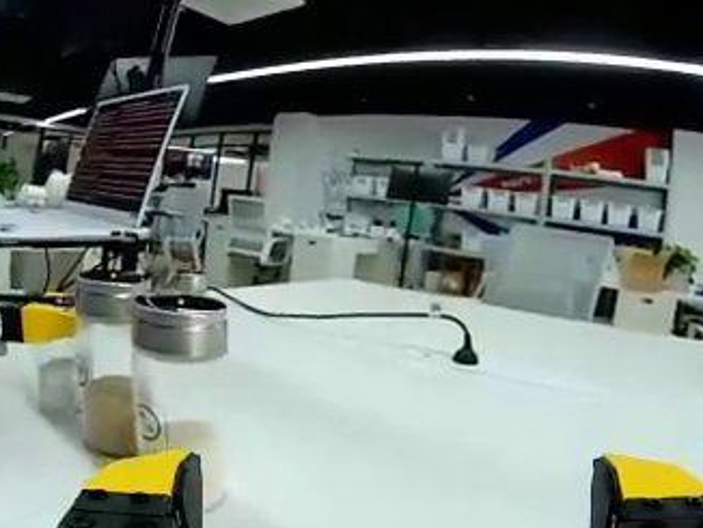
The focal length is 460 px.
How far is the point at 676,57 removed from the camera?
289.2 cm

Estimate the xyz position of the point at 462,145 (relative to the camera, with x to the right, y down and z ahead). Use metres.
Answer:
(1.294, -1.404, 5.128)

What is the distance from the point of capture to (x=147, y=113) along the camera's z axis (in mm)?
722

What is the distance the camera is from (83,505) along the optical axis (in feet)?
0.243

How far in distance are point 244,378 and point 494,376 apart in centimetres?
31.9

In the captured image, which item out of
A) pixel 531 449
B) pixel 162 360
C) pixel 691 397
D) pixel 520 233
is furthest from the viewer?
pixel 520 233

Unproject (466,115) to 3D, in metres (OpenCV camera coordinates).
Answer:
(1.417, -1.866, 5.341)

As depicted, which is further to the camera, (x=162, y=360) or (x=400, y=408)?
(x=400, y=408)

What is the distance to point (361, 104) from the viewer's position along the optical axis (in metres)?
5.618

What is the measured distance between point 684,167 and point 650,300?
2.770 meters

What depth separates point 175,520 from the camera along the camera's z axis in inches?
3.12

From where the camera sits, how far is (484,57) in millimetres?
3491

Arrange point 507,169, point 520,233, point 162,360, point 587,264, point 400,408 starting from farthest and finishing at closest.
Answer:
point 507,169, point 520,233, point 587,264, point 400,408, point 162,360

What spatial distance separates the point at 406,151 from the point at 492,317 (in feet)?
15.472

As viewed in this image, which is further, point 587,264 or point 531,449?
point 587,264

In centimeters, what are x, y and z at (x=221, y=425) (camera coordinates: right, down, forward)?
(-7.6, 9.2, 24.3)

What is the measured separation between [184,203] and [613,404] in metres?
2.807

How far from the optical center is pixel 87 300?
0.254 meters

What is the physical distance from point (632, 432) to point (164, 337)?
44.0 centimetres

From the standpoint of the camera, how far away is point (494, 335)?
0.823 meters

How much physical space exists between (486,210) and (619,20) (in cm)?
282.3

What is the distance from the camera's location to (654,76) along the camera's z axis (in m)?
3.498

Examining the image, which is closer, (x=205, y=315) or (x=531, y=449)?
(x=205, y=315)
